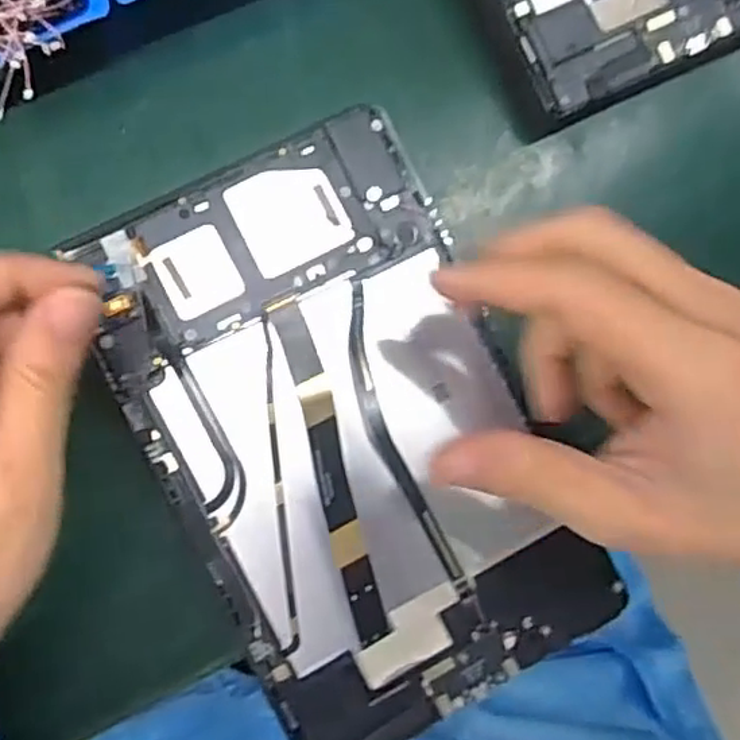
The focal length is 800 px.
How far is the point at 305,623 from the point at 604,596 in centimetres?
12.7

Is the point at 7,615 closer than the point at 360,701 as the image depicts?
Yes

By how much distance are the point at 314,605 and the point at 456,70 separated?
249mm

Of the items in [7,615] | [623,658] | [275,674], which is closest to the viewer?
[7,615]

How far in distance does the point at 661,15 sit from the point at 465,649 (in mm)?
289

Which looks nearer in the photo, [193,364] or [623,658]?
[193,364]

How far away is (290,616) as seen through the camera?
1.075ft

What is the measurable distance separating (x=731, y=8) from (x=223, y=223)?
25.0 cm

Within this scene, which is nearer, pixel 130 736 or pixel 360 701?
pixel 360 701

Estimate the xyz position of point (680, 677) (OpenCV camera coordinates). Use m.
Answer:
(0.203, 0.201, 0.533)

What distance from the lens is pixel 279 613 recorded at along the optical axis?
1.072ft

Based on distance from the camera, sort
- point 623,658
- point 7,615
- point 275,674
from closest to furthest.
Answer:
point 7,615
point 275,674
point 623,658

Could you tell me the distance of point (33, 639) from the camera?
0.36m

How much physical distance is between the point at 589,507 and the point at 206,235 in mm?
187

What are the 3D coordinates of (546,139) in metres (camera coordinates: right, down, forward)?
(0.083, -0.108, 0.370)

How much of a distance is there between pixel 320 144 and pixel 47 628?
0.820ft

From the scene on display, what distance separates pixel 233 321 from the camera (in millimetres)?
327

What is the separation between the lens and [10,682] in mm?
358

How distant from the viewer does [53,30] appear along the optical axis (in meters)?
0.30

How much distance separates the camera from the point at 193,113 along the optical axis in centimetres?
35.1

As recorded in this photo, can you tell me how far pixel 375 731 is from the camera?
0.33 metres

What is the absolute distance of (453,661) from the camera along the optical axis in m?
0.33

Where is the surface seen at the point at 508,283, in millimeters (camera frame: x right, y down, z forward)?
(42, -26, 240)
